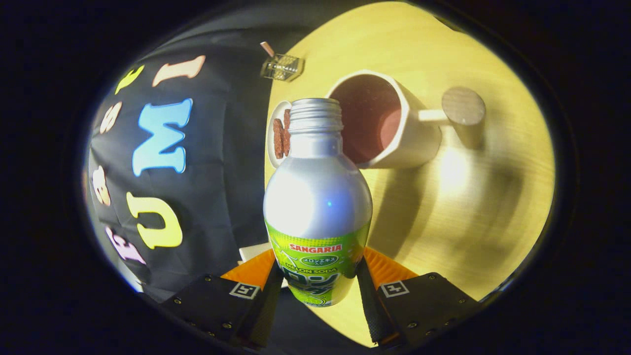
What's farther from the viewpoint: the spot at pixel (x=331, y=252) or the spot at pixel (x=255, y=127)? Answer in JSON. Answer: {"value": "spot at pixel (x=255, y=127)"}
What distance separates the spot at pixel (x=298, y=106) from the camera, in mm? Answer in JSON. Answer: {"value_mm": 75}
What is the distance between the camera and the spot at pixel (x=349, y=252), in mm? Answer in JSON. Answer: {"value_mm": 85}
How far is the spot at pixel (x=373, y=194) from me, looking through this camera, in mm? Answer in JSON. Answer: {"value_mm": 228}
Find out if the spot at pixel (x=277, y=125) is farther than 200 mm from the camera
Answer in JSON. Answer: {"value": true}
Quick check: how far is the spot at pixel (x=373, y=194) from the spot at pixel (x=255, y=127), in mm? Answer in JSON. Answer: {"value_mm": 597}
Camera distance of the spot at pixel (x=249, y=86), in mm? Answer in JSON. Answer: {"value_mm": 543}
